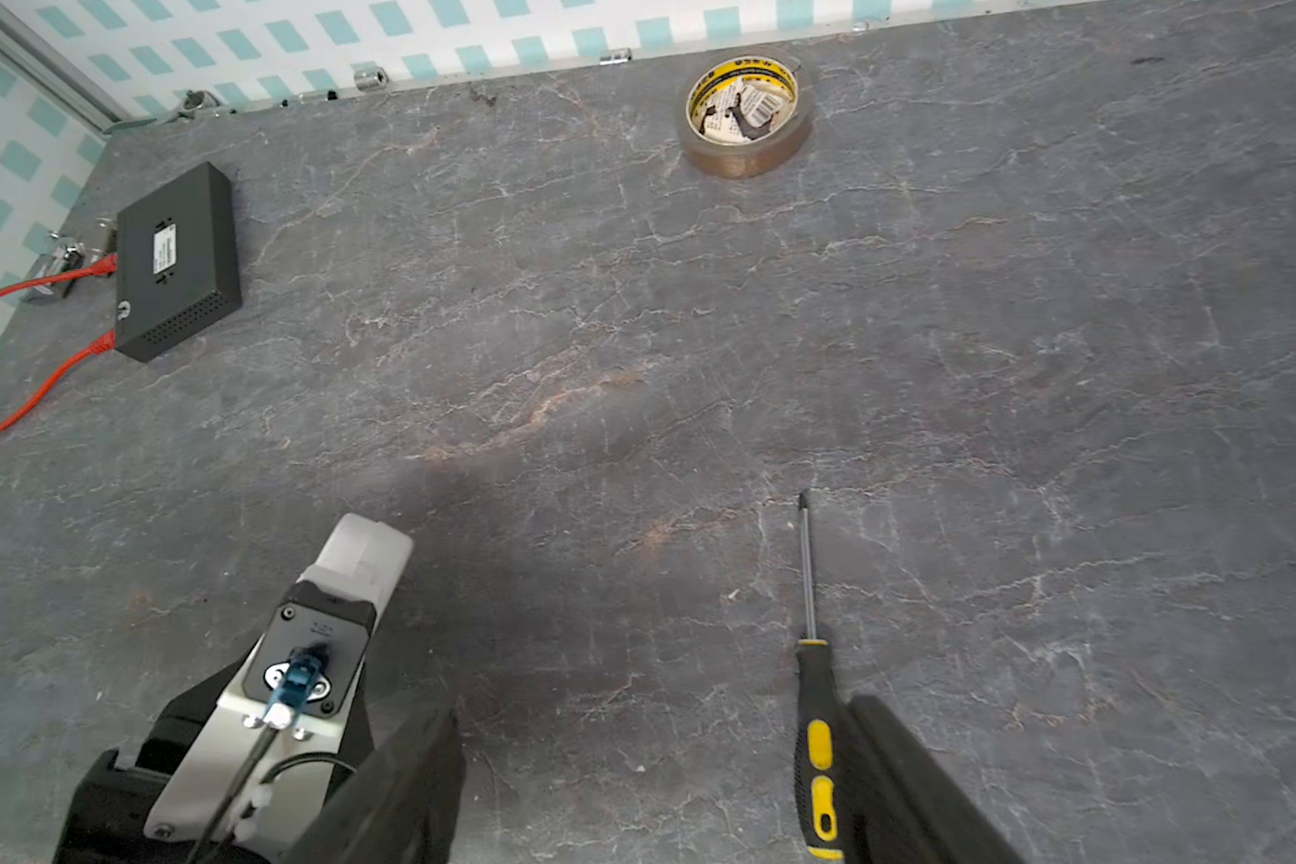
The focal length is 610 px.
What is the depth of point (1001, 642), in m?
0.305
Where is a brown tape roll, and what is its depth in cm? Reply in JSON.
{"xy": [775, 73], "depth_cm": 46.7}
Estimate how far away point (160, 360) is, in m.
0.526
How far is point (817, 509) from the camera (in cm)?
35.1
